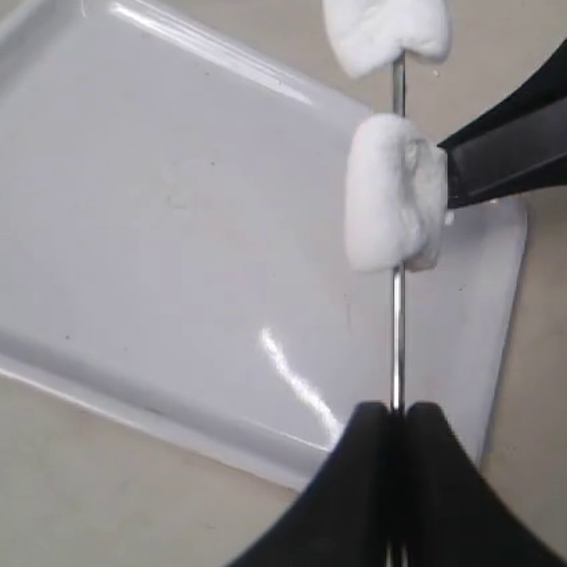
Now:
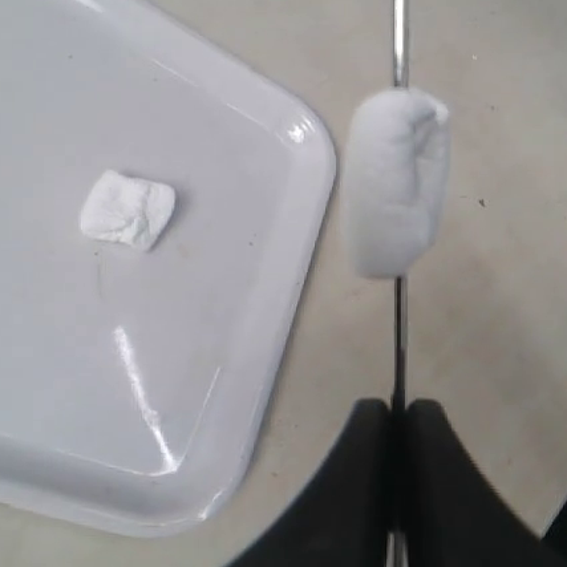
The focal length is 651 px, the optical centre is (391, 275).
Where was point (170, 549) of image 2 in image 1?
hidden
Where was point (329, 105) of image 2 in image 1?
hidden
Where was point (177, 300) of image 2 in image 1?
[407, 335]
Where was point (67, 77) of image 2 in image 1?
[319, 171]
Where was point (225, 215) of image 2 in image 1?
[439, 267]
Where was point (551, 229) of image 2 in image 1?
out of view
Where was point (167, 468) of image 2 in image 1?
hidden
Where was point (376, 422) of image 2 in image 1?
on the gripper
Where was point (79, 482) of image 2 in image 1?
hidden
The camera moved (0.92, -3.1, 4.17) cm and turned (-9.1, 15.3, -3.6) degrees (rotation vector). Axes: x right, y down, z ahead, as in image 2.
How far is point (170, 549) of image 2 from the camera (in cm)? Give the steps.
Same point in image 1: hidden, so can't triangulate
Depth by eye: about 22.1 cm
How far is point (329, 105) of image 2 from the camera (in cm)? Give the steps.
Same point in image 1: hidden, so can't triangulate
Depth by eye: about 33.2 cm
